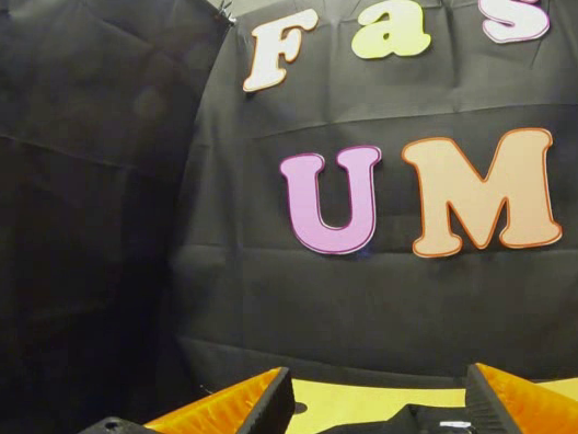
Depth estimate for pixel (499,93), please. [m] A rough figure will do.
~0.63 metres.

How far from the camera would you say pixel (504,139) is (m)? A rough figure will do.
~0.62 metres.

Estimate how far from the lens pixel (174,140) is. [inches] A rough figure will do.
~41 inches.

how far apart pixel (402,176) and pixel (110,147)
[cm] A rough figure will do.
~73 centimetres.

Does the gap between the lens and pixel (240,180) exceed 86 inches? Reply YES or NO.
NO.

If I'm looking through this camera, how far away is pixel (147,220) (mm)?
~947 millimetres.

